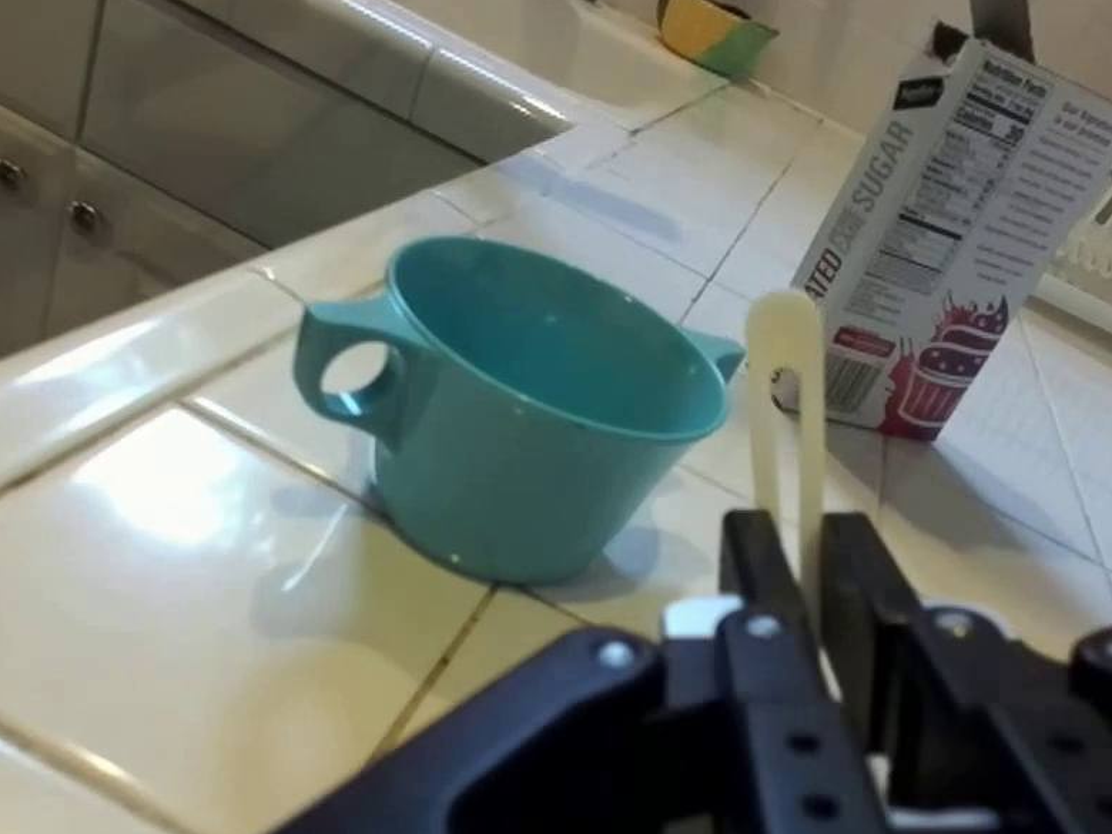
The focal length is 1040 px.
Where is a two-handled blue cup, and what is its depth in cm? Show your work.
Pixel: (493, 394)
Endpoints: (303, 319), (654, 484)
Size in the image = √((654 - 303)² + (484 - 319)²) = 388 px
True size ≈ 9.3 cm
Depth = focal length × true size / size in the image = 1040 × 9.3 / 388 = 24.9 cm
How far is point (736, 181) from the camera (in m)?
0.806
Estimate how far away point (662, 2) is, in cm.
121.4
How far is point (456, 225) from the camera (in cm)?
48.5
